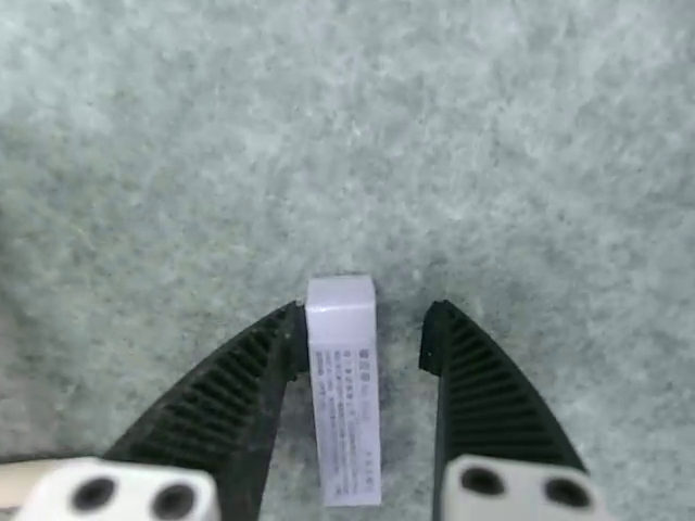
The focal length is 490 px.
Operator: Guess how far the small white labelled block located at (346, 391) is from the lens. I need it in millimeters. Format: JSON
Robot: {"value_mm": 118}
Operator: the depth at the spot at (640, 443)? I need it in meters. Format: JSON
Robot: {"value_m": 0.136}
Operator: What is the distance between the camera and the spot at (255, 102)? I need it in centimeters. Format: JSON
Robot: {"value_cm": 10.3}
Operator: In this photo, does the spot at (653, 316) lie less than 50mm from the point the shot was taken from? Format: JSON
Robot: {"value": false}
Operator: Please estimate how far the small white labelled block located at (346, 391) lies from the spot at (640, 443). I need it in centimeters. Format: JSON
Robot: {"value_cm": 8.5}
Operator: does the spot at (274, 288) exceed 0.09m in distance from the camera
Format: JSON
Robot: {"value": true}
